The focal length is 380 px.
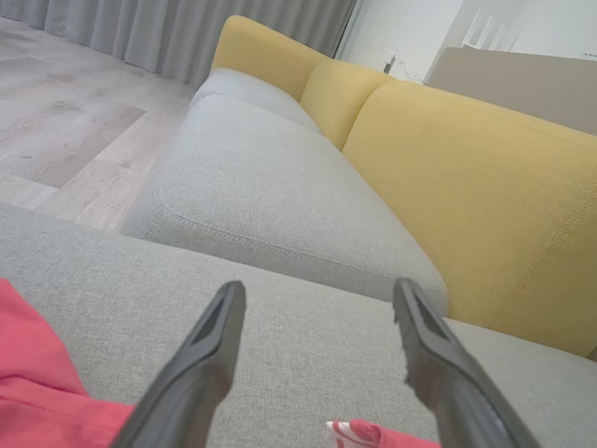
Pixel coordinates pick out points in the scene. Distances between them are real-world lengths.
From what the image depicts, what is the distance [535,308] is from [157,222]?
62.8cm

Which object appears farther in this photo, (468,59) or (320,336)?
(468,59)

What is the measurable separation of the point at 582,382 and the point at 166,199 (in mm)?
610

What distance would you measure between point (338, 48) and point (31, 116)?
103.47 inches

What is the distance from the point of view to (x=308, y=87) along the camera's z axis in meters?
2.600

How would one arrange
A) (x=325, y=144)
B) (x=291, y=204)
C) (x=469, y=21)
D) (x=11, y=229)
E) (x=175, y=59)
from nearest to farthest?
(x=11, y=229), (x=291, y=204), (x=325, y=144), (x=469, y=21), (x=175, y=59)

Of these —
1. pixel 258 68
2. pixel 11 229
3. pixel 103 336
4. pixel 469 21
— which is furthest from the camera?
pixel 258 68

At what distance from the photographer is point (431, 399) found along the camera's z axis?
75 mm

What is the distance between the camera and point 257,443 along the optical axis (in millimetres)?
201

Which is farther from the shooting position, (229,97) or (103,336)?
(229,97)

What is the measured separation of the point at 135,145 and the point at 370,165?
1.004 meters

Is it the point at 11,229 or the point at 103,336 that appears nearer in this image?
the point at 103,336

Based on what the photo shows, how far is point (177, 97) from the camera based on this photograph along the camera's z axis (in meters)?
2.870

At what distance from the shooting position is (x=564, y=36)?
55.88 inches

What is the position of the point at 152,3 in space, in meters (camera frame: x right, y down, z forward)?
(-1.160, -1.755, 3.171)

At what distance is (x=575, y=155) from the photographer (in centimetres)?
60.8

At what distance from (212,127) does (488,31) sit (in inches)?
56.17

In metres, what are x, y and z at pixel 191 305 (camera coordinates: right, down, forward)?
(-0.083, 0.064, 0.293)

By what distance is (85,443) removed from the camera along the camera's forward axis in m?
0.151

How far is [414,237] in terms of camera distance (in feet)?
2.963

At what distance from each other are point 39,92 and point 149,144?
575 millimetres

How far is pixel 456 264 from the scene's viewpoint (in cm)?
74.0

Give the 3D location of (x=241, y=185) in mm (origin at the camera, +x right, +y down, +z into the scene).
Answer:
(-94, -63, 635)
